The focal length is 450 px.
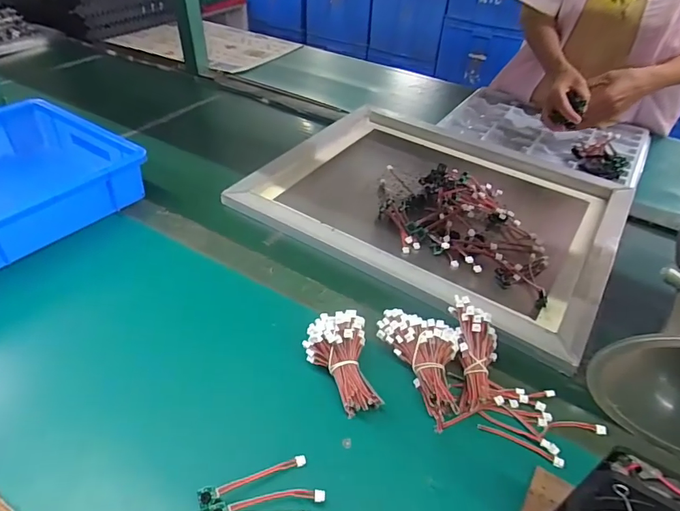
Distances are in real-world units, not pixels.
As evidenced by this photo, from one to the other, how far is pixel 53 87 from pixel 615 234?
1204 millimetres

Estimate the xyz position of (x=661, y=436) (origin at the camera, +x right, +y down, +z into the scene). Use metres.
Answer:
(0.299, 0.168, 0.416)

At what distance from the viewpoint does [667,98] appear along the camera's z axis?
36.09 inches

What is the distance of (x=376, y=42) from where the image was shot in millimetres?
2501

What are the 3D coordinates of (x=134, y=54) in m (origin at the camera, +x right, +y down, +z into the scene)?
(-0.539, -0.525, 1.169)

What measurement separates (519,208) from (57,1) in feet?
4.152

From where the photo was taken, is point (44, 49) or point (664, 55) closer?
point (664, 55)

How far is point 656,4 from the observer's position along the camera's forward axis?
0.768m

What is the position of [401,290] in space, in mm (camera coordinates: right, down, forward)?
(74, 43, 544)

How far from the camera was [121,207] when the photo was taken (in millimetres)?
638

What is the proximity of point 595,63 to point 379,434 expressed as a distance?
0.807 m

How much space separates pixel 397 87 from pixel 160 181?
0.695m

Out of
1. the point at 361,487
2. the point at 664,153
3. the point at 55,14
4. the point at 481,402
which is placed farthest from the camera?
the point at 55,14

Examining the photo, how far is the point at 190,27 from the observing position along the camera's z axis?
39.75 inches

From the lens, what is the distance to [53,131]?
0.742m

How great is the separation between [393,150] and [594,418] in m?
0.541

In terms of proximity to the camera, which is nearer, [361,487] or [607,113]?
[361,487]

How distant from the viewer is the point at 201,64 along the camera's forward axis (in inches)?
41.64

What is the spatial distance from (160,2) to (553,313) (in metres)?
1.404

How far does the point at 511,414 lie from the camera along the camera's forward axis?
1.413 feet

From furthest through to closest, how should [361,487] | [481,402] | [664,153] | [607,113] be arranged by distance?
[664,153] > [607,113] > [481,402] > [361,487]

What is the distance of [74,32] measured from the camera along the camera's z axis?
120.5cm

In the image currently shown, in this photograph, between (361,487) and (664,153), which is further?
(664,153)
